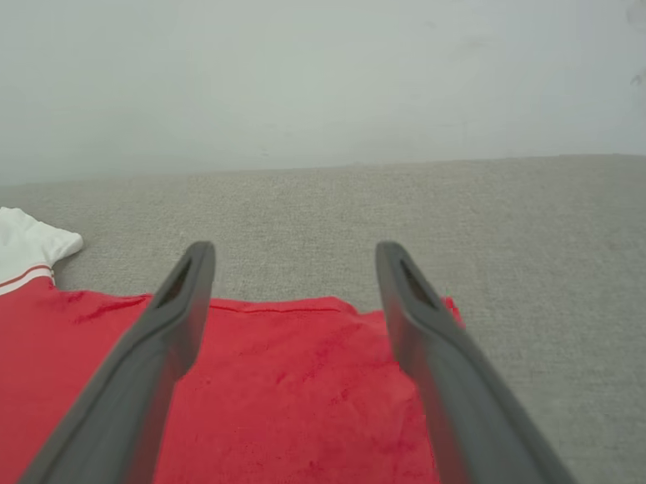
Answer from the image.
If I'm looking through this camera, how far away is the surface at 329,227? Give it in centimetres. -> about 32.0 cm
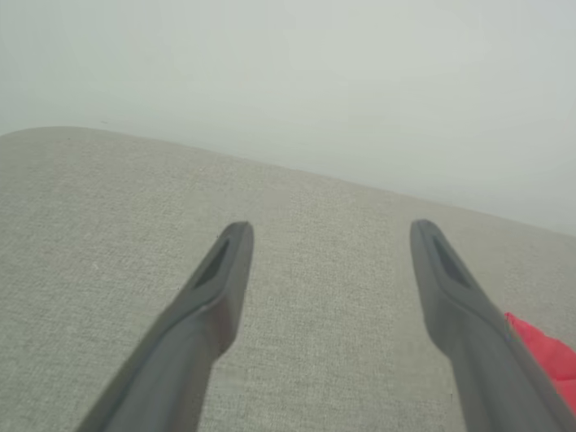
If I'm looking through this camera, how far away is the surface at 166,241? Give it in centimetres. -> about 32.7 cm
